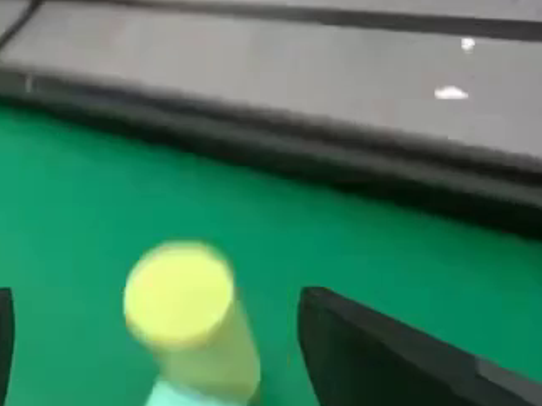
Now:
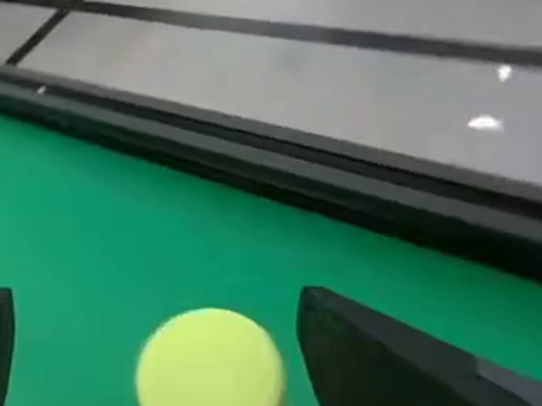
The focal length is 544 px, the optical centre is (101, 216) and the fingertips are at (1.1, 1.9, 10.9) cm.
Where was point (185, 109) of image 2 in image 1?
[174, 97]
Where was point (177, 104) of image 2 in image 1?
[164, 91]
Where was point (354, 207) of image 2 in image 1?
[337, 175]
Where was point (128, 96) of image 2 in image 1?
[116, 85]
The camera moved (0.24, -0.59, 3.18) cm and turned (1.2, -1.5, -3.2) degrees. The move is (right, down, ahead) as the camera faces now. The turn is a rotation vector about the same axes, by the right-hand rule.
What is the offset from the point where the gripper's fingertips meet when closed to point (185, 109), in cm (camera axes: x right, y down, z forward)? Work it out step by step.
Match in image 1: (174, 97)
Lens distortion: small
Without the rotation = (174, 97) rotated by (-1.2, 1.5, 3.2) degrees = (194, 113)
Disparity in x = 194 − 185 = 9 px, too small to triangulate
Estimated depth ≈ 22.7 cm
Right of the camera = (x − centre x) × depth / focal length = (185 − 101) × 22.7 / 544 = 3.5 cm
Down from the camera = (y − centre y) × depth / focal length = (109 − 216) × 22.7 / 544 = -4.5 cm
Offset = (right, down, depth) − fingertips = (3.5, -4.5, 22.7) − (1.1, 1.9, 10.9) = (2.4, -6.4, 11.8) cm
Between the fingers? no
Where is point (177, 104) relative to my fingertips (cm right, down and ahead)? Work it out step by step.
Match in image 1: (164, 91)
Lens distortion: small
Without the rotation = (164, 91) rotated by (-1.2, 1.5, 3.2) degrees = (185, 107)
Disparity in x = 185 − 177 = 8 px, too small to triangulate
Estimated depth ≈ 23.0 cm
Right of the camera = (x − centre x) × depth / focal length = (177 − 101) × 23.0 / 544 = 3.2 cm
Down from the camera = (y − centre y) × depth / focal length = (104 − 216) × 23.0 / 544 = -4.7 cm
Offset = (right, down, depth) − fingertips = (3.2, -4.7, 23.0) − (1.1, 1.9, 10.9) = (2.1, -6.6, 12.1) cm
Between the fingers? no
